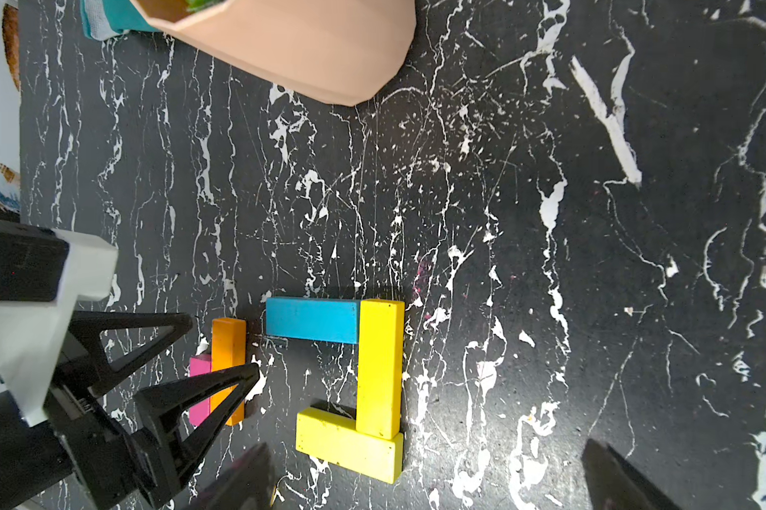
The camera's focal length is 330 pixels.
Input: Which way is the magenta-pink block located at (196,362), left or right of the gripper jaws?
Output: left
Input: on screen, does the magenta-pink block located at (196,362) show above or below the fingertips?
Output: above
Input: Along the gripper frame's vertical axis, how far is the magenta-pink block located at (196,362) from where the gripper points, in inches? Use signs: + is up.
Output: -4.9
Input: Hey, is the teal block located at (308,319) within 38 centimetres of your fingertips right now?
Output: yes
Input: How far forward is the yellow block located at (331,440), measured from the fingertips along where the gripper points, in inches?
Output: 4.3
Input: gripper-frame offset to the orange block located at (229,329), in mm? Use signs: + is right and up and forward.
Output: (-182, -88, 179)
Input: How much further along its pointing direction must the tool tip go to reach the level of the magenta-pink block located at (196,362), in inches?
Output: 7.1
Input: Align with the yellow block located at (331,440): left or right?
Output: left
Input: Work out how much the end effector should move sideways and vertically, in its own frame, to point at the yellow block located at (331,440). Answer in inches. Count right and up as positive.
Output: (-3.1, -5.3)
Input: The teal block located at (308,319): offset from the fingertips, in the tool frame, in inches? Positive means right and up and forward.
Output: (-3.9, -2.4, 6.1)
